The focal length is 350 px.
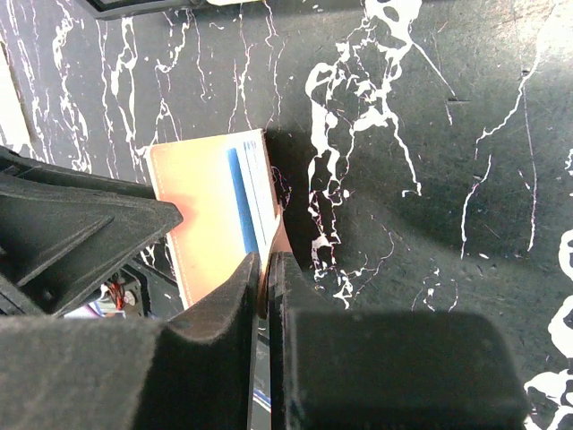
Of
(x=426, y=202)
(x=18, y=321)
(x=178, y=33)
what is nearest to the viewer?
(x=18, y=321)

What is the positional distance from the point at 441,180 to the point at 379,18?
0.085 meters

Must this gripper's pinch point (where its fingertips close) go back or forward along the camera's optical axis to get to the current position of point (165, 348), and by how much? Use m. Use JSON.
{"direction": "back", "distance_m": 0.113}

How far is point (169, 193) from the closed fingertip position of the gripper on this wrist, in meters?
0.077

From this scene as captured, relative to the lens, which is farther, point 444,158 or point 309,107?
point 309,107

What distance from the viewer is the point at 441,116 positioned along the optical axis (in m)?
0.166

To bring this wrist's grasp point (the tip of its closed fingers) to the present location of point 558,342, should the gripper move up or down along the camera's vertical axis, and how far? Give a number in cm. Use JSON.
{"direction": "down", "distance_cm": 4.2}

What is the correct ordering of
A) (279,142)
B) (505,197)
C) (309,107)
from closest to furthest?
(505,197) → (309,107) → (279,142)

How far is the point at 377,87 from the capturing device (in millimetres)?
180

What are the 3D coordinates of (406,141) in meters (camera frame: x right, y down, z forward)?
(0.061, -0.039, 0.179)

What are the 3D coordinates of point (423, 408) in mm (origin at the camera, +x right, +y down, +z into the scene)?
(11, 16, 29)

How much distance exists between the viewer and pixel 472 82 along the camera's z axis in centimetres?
15.4

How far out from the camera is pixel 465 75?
0.509 ft

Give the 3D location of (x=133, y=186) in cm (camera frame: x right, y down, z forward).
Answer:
(-8.5, -1.7, 19.4)

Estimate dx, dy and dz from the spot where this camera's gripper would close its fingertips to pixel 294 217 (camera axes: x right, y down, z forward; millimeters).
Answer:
(13, -18, 89)

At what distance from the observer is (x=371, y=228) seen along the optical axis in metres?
0.207

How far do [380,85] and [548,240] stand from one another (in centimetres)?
10.6

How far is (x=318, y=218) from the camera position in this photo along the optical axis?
0.745ft

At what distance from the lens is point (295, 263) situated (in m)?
0.126

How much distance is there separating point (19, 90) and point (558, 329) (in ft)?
1.942

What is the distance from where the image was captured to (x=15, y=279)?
0.499 feet

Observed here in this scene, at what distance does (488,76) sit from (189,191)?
154 mm

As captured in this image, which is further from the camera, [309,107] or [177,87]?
[177,87]

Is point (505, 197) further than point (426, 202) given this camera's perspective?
No

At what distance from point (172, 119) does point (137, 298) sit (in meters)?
0.234

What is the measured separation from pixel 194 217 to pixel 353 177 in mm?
92

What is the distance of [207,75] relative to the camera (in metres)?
0.247
